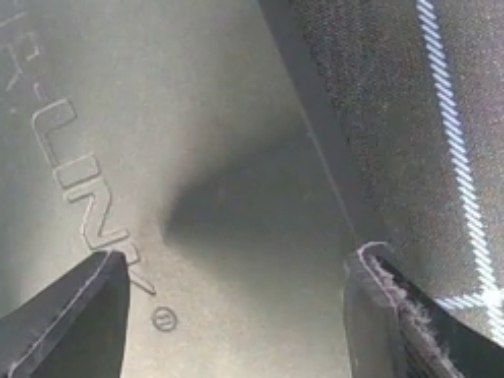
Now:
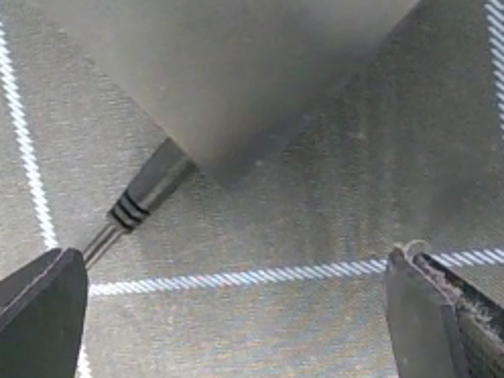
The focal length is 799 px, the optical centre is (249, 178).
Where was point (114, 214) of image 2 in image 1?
moved
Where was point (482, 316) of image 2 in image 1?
on the gripper
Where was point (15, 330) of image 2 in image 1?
on the gripper
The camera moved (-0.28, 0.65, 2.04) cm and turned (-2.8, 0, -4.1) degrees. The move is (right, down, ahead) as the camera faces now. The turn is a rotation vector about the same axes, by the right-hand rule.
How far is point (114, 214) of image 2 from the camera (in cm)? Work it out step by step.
Match in image 1: it moved, so can't triangulate
Depth ≈ 17.8 cm
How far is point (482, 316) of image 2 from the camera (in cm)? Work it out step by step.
Match in image 1: it moves with the camera, so can't triangulate
Depth ≈ 11.0 cm
